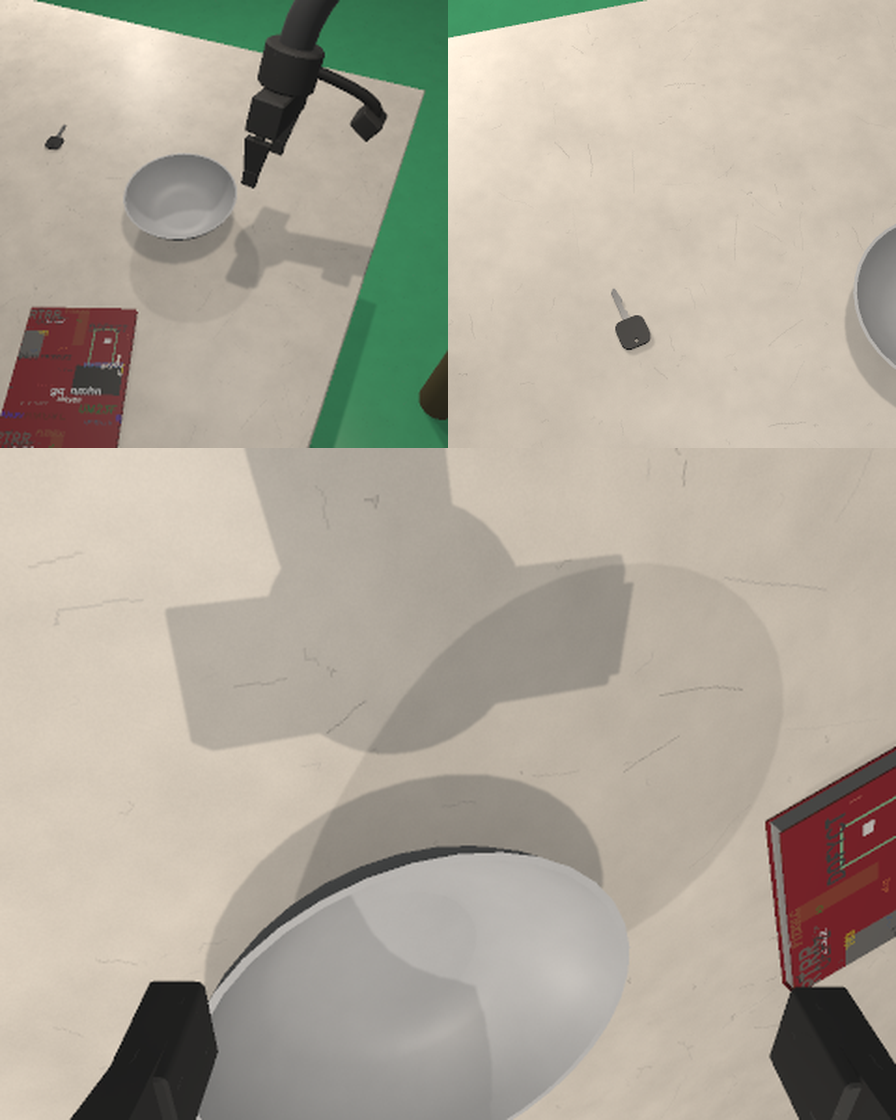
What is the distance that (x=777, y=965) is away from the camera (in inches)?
16.33

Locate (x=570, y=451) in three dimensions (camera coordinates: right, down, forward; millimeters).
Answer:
(35, -96, 212)

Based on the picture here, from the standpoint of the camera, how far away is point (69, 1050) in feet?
0.87

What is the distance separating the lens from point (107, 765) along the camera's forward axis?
0.701 feet

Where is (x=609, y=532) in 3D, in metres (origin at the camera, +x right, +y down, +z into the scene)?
(0.050, -0.078, 0.231)

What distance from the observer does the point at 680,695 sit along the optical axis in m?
0.28

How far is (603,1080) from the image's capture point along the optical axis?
0.42m

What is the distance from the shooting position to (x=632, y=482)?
0.22 m

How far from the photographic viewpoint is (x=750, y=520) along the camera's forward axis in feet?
0.81

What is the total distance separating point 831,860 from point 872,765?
4.8 centimetres

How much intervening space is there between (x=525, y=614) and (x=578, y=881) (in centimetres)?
9.0

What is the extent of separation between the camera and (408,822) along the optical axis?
265mm

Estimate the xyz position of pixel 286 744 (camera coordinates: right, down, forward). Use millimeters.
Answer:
(-51, -13, 230)

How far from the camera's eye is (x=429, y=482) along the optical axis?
0.665 feet

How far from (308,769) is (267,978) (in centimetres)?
8.5
